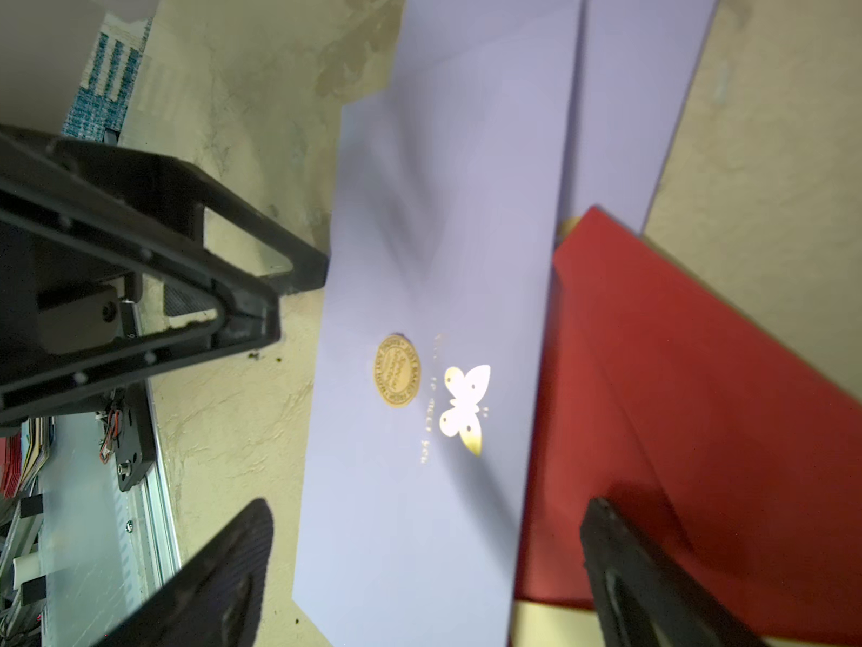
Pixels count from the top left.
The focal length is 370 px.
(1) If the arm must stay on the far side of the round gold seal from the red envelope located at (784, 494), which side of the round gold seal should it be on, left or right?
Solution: Left
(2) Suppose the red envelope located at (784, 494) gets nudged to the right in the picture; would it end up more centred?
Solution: No
